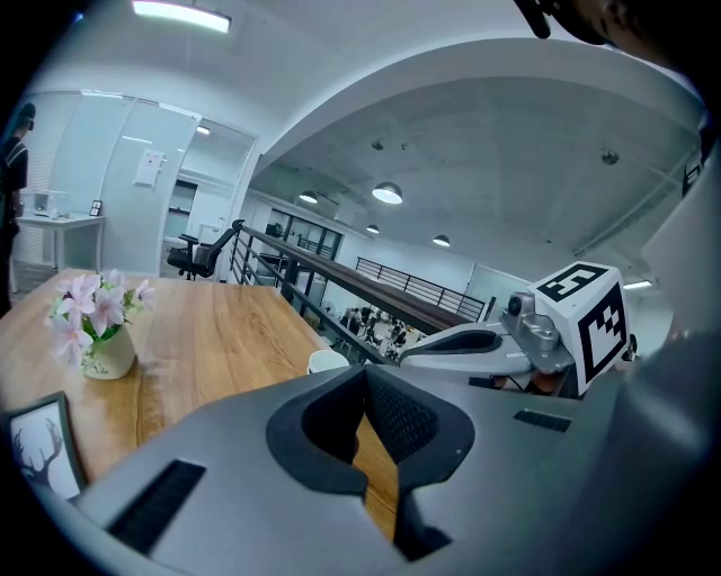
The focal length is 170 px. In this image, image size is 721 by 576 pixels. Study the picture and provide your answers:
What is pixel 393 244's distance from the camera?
250.75 inches

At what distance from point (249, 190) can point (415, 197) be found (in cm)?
487.9

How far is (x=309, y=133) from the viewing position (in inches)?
55.94

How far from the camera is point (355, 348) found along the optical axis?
23.74 inches

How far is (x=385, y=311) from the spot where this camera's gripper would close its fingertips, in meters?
0.429

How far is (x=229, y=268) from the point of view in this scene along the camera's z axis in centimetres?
253.3

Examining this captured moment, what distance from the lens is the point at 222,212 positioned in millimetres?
3456

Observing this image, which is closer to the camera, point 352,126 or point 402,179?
point 352,126

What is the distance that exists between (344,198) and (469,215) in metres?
4.079

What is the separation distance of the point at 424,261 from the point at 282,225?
5290 mm

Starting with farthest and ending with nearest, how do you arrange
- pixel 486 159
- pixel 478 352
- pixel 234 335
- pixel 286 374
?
pixel 486 159 → pixel 234 335 → pixel 286 374 → pixel 478 352

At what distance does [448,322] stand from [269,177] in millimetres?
5867

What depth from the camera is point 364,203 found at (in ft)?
18.614

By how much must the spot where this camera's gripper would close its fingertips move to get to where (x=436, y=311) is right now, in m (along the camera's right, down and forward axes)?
(0.194, 0.018, 0.318)

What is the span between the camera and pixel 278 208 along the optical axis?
4.972 metres

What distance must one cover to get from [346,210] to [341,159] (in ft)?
7.007

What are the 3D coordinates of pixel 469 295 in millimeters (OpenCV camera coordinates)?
(3982, 402, 5613)

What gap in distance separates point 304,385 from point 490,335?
168 mm

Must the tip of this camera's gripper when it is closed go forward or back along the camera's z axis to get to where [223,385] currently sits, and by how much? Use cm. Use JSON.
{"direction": "forward", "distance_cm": 13.6}

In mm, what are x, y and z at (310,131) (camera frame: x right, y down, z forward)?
(-526, -1616, 1385)

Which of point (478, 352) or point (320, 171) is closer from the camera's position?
point (478, 352)

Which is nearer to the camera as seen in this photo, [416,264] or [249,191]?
[249,191]

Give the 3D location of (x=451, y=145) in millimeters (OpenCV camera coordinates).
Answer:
(1588, -2440, 2275)

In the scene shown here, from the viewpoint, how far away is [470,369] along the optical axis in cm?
10.1

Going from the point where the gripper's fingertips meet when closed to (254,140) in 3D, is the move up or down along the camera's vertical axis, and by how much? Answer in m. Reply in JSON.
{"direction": "up", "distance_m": 2.387}

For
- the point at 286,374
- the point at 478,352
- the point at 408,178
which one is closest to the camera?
the point at 478,352

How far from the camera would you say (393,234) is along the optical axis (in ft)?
20.044
